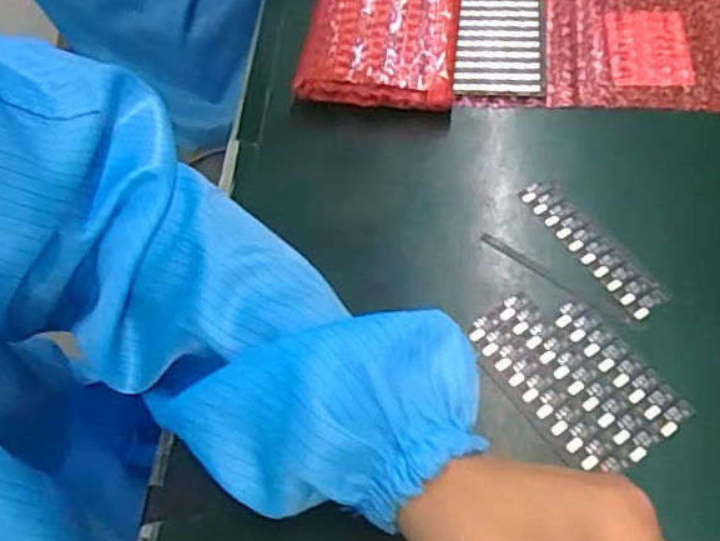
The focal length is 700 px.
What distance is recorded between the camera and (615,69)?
0.441 meters

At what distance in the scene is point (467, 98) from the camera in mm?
442

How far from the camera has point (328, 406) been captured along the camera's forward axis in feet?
0.834

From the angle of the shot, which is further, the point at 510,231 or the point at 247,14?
the point at 247,14

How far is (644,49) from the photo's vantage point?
1.465ft

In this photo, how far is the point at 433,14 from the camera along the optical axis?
0.457 metres

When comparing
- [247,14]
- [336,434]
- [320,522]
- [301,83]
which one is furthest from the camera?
[247,14]

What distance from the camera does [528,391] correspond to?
0.337 meters

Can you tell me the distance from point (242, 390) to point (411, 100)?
0.751 ft

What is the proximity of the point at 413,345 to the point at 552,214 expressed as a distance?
152mm

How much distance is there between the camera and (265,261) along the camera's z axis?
0.308 metres

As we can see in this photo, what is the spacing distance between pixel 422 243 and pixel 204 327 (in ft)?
0.470

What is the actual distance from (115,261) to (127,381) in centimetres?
5.9

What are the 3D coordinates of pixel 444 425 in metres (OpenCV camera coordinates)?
(0.033, 0.060, 0.269)

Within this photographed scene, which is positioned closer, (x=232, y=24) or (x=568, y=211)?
(x=568, y=211)

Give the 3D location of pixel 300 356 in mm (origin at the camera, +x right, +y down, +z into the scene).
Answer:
(-22, 32, 266)

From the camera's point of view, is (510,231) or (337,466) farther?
(510,231)

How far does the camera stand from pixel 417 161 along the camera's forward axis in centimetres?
42.6

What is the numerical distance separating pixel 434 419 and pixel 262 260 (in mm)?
101

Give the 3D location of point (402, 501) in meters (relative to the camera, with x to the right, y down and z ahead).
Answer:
(0.015, 0.082, 0.249)

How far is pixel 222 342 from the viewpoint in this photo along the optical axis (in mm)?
292

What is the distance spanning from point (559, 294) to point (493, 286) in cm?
3.5

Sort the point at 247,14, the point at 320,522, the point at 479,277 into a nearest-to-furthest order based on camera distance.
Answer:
the point at 320,522
the point at 479,277
the point at 247,14
